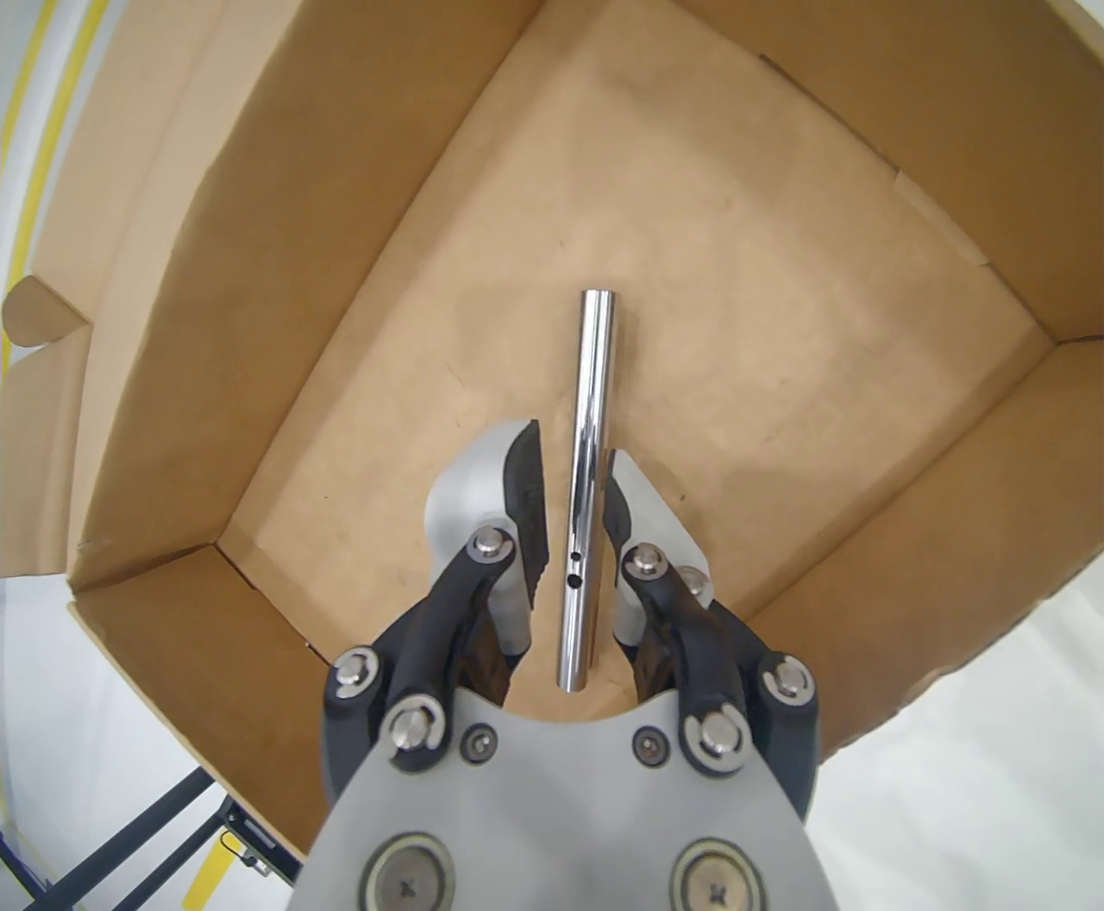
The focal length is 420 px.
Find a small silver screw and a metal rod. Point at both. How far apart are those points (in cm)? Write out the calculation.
Small silver screw: at (411, 722), depth ≈ 5.9 cm
Metal rod: at (596, 330), depth ≈ 13.8 cm
Difference across the image ≈ 8.9 cm
Depth difference = 13.8 - 5.9 = 7.9 cm
Total distance = √(difference across the image² + depth difference²) = √(8.9² + 7.9²) = 11.9 cm
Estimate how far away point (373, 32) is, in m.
0.110
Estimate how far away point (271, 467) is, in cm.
19.4
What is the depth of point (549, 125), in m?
0.141
